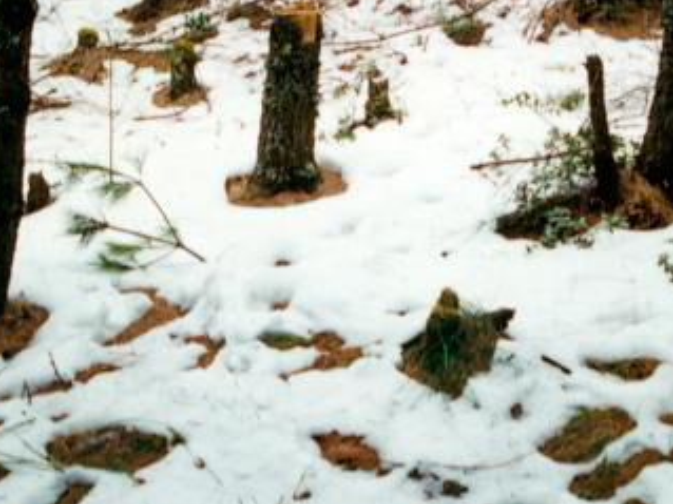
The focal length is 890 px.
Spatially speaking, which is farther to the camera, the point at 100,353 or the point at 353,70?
the point at 353,70

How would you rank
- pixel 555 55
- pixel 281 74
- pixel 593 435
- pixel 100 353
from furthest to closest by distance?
pixel 555 55 > pixel 281 74 > pixel 100 353 > pixel 593 435

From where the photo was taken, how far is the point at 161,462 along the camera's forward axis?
361cm

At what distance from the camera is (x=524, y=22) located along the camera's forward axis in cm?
780

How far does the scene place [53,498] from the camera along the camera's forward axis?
137 inches

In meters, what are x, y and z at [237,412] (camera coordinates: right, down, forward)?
(-0.42, 0.67, 3.85)

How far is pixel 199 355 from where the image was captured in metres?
4.30

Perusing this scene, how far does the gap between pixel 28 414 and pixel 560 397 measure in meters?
2.28

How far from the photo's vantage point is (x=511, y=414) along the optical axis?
366cm

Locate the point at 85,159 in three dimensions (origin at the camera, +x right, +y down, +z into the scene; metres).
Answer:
(-1.81, -0.68, 6.42)

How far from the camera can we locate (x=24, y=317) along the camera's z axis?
4.75 meters

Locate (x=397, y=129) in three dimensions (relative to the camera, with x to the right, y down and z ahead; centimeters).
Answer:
(44, -88, 628)

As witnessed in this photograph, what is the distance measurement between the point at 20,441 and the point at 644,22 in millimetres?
5978

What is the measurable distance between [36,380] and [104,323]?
495 mm

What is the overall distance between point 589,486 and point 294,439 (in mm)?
1154

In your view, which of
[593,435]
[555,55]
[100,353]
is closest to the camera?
[593,435]

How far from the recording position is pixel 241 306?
457 centimetres

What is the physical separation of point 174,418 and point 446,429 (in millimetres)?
1149

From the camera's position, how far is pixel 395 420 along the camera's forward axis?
3.69 meters

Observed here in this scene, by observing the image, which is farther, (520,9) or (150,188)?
(520,9)

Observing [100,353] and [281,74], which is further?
[281,74]

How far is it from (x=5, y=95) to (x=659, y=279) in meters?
3.21

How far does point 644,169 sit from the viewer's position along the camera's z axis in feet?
16.1
